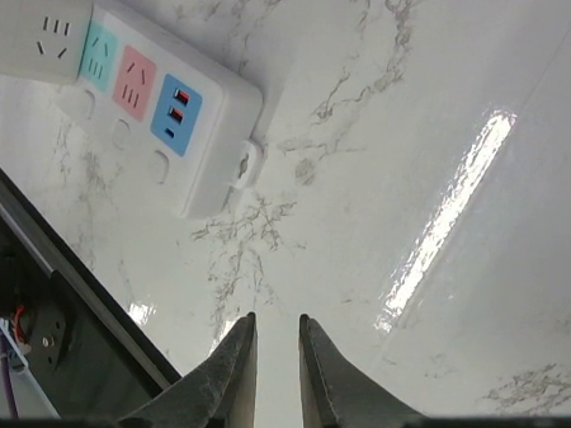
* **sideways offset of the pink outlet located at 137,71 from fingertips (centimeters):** left 7.9
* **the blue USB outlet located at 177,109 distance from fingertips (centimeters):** 16.2
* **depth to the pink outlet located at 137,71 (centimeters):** 27.9
